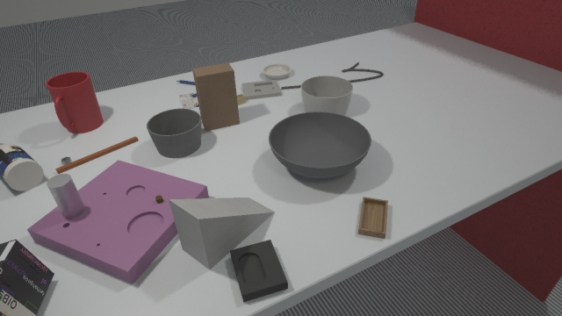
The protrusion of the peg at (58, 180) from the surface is 6.5 centimetres.
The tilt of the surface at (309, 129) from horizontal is 51°.
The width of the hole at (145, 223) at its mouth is 5.5 centimetres.
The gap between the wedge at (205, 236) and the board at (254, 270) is 0.8 centimetres.
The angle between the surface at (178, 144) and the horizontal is 81°.
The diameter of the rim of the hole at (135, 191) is 3.2 centimetres.
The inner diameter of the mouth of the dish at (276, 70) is 7.6 centimetres.
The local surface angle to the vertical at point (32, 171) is 0°.
